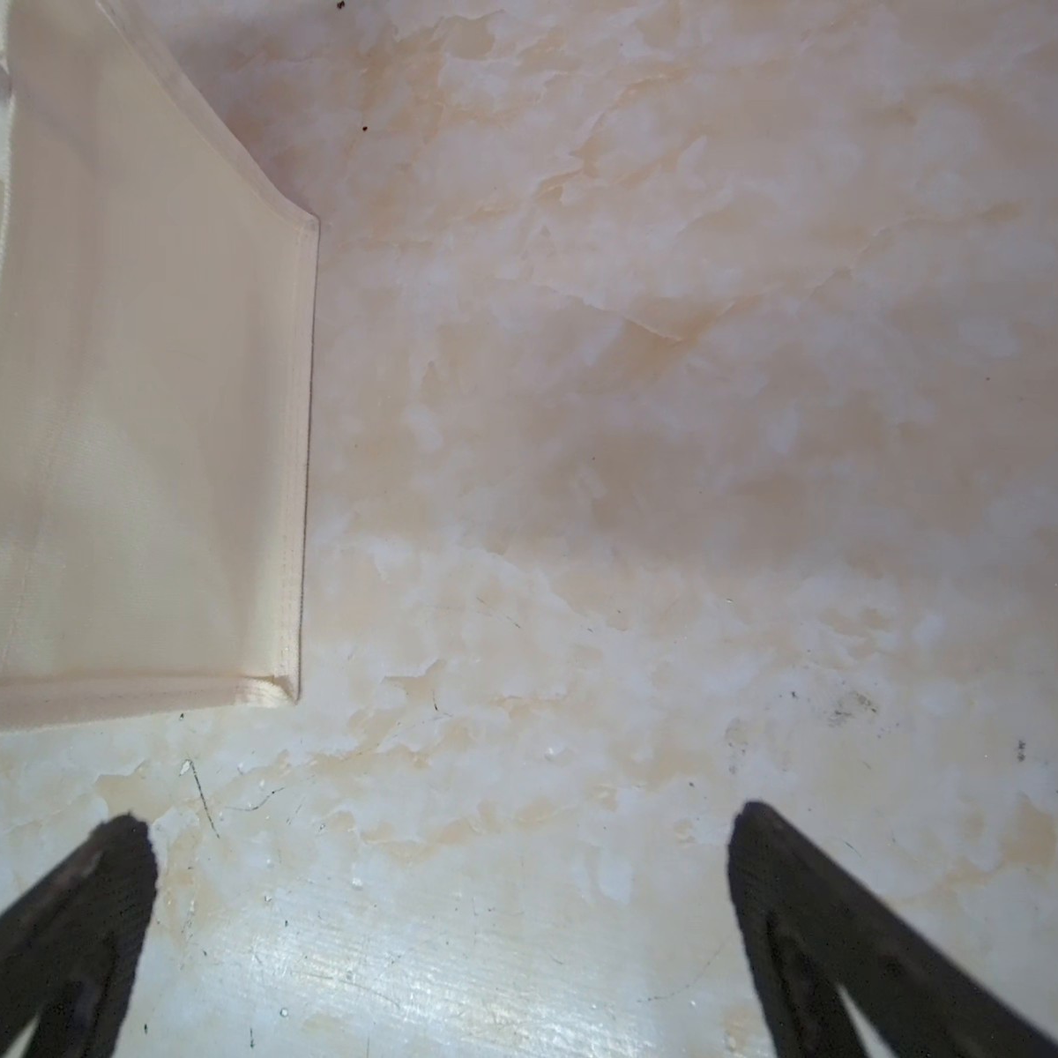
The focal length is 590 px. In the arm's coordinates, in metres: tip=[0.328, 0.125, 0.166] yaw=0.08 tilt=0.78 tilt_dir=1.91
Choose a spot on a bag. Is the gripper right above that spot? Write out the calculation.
Bag: pixel (130, 413)
Where the gripper would land: (543, 760)
Gap right in the image ≈ -0.124 m
Gap up in the image ≈ 0.107 m
Image right, in the arm's axes = (cos(yaw), sin(yaw)) = (cos(0.08), sin(0.08)) = (0.997, 0.080)
Image up, in the arm's axes = (-sin(yaw), cos(yaw)) = (-0.080, 0.997)
Move = gap right · image right + gap up · image up = -0.124 · (0.997, 0.080) + 0.107 · (-0.080, 0.997) = (-0.132, 0.097) m
New position = tip + move = (0.328, 0.125) + (-0.132, 0.097) = (0.196, 0.222) m
Length of the move = √((-0.132)² + 0.097²) = 0.164 m
Lined up (within 0.02 m)? 0.164 ≥ 0.02, so no
